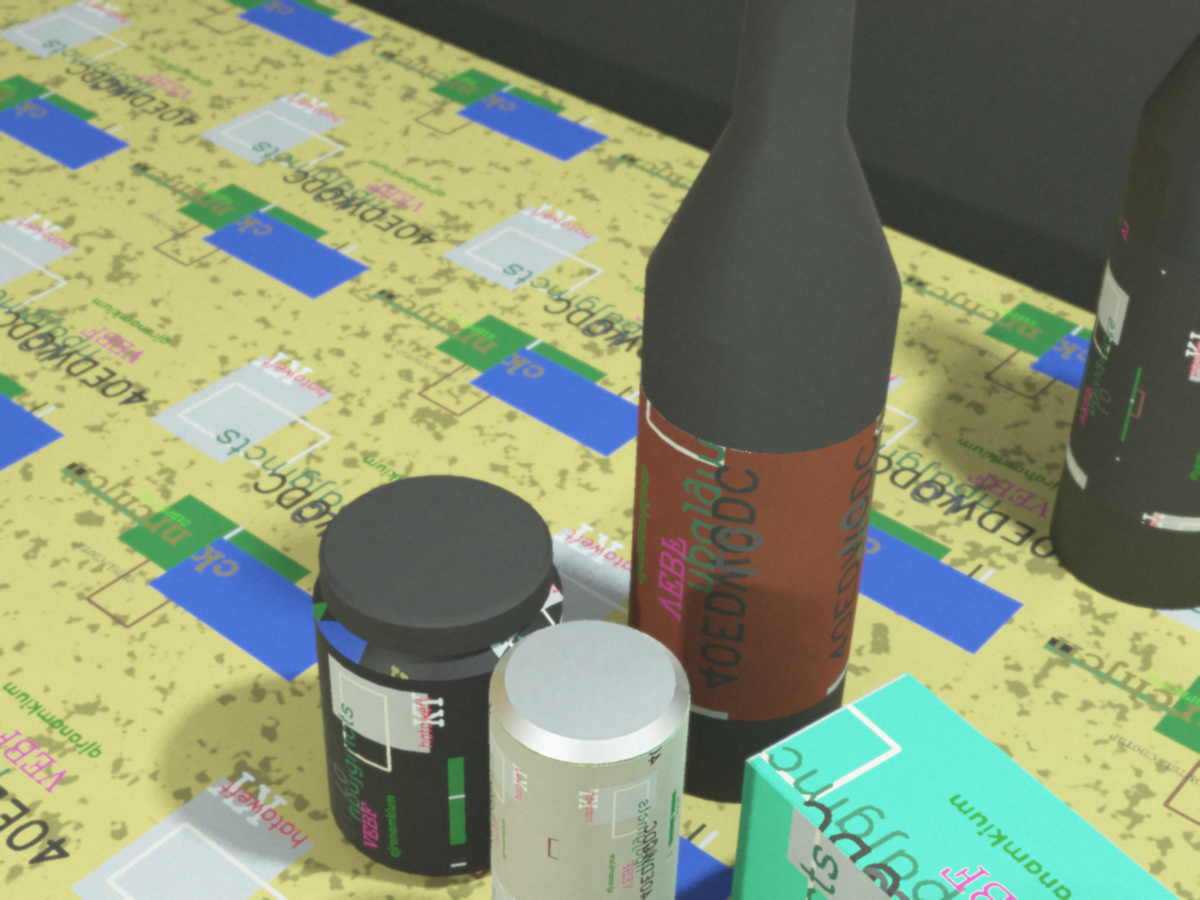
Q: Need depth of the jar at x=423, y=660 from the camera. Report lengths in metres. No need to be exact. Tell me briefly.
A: About 0.56 metres.
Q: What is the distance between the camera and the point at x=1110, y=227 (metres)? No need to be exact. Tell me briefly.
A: Roughly 1.08 metres.
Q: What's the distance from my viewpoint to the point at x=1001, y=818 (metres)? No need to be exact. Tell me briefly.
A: Depth: 0.54 metres.
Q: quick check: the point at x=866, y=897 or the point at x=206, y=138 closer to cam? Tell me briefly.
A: The point at x=866, y=897 is closer to the camera.
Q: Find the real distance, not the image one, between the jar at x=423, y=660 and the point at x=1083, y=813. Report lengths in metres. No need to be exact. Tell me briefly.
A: About 0.24 metres.
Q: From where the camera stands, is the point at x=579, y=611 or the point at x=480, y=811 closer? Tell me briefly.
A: The point at x=480, y=811, by the look of it.
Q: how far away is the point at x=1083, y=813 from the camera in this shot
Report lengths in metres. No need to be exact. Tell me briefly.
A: Around 0.65 metres.
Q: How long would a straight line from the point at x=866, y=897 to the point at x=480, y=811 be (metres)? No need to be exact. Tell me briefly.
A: Around 0.13 metres, point to point.
